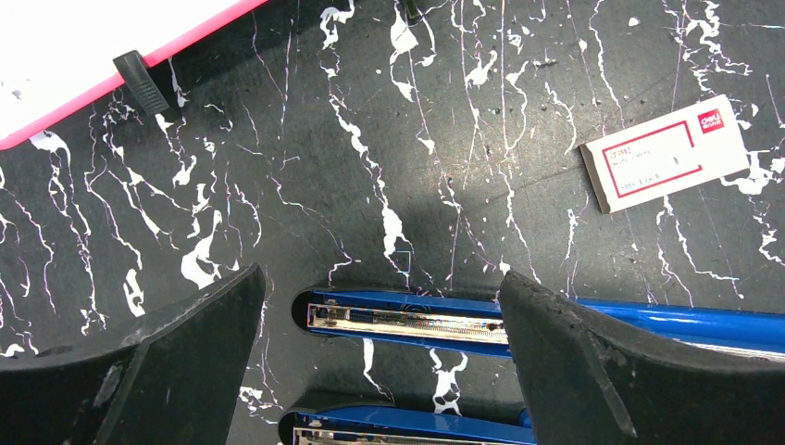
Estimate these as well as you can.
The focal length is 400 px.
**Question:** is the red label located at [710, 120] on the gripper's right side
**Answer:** yes

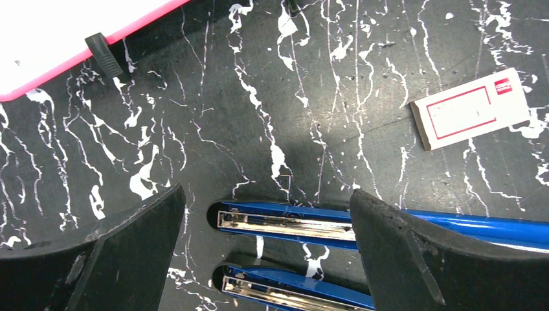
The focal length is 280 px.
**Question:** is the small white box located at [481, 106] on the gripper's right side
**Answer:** yes

